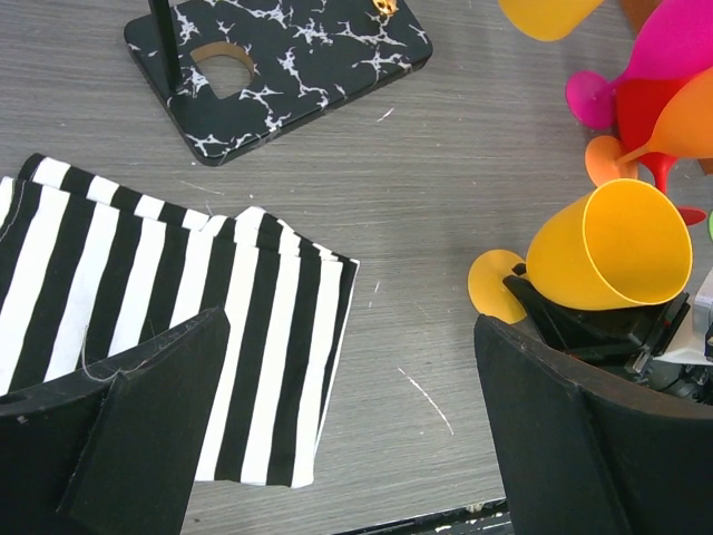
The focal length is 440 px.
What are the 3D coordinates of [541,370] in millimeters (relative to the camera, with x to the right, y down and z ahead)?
(41, 22, 96)

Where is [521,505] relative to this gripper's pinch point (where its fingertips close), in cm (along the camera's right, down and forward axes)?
(4.3, 4.1, -4.3)

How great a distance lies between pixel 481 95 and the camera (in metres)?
0.469

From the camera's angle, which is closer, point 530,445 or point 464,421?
point 530,445

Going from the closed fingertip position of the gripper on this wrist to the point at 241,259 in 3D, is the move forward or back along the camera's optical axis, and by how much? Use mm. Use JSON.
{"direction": "forward", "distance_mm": 209}

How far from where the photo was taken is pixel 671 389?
0.324 m

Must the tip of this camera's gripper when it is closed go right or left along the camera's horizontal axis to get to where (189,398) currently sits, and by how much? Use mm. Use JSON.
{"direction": "left", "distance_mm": 42}

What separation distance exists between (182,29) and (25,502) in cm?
40.8

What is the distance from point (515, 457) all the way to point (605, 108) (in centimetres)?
52.8

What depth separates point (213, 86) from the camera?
1.275 ft

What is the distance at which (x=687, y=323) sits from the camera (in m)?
0.297

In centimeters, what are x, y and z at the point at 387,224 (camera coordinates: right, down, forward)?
(2.8, -4.2, 41.1)

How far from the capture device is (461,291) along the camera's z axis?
0.420 meters

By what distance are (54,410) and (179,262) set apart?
0.985ft

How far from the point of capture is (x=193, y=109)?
1.196 feet

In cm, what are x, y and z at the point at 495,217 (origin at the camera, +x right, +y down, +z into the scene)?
(14.1, -5.3, 44.5)

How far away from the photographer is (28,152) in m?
0.340

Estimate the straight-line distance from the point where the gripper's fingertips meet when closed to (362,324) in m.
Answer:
0.241

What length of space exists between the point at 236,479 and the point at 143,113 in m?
0.308

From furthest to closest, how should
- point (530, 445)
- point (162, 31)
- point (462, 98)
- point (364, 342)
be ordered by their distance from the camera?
point (462, 98) > point (364, 342) > point (162, 31) > point (530, 445)

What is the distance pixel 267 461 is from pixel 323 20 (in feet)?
1.291

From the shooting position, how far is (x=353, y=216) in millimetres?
404

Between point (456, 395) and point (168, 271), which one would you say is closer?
point (168, 271)

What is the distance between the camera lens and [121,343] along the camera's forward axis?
1.074 ft

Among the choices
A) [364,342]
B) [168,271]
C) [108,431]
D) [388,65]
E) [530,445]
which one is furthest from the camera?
[388,65]

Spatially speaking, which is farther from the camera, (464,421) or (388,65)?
(388,65)

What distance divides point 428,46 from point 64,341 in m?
0.419
